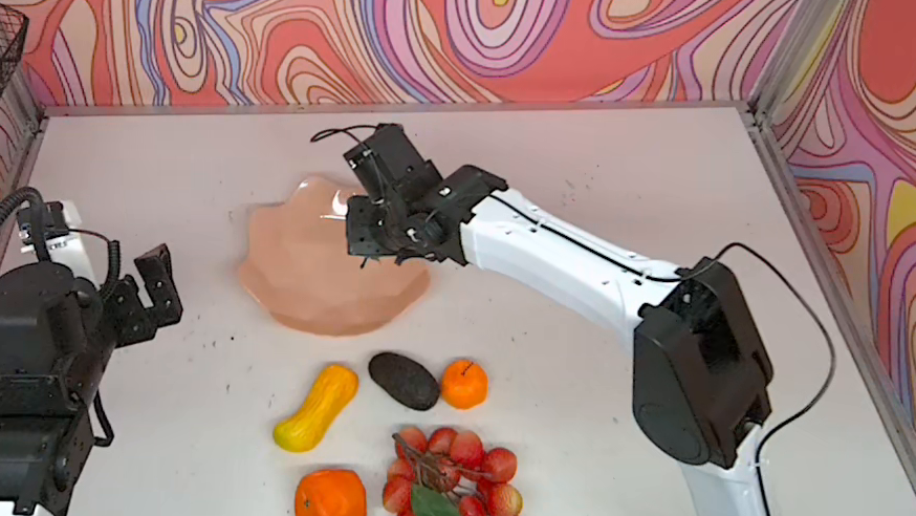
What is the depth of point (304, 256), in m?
1.045
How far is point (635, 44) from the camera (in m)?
1.196
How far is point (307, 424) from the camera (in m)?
0.863
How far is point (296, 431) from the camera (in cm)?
86.1
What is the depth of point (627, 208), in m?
1.111
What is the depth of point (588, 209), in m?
1.126
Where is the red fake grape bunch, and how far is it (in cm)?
(443, 486), 81.6 cm
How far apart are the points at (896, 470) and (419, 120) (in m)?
0.775
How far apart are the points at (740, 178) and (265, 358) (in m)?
0.755
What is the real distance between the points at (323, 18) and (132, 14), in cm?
28.6
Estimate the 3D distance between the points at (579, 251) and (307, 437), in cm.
42.1
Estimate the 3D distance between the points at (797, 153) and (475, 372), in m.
0.684
